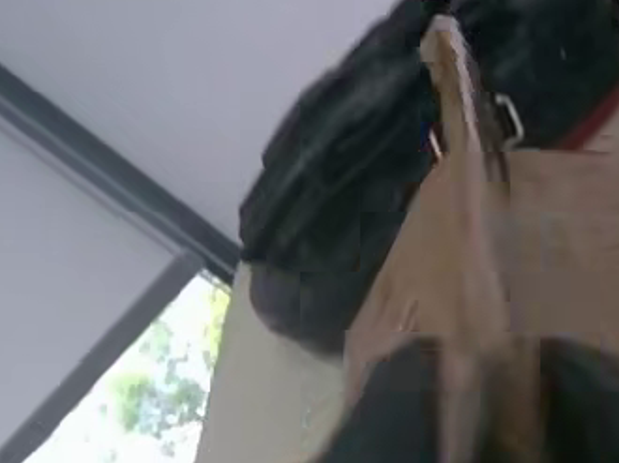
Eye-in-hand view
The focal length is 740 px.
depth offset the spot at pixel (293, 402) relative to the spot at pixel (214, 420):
-11.4 cm
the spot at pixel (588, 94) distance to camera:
33.6 cm
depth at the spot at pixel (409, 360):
8.4 cm
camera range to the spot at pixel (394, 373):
8.2 cm
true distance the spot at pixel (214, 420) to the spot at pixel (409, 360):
50.8 cm
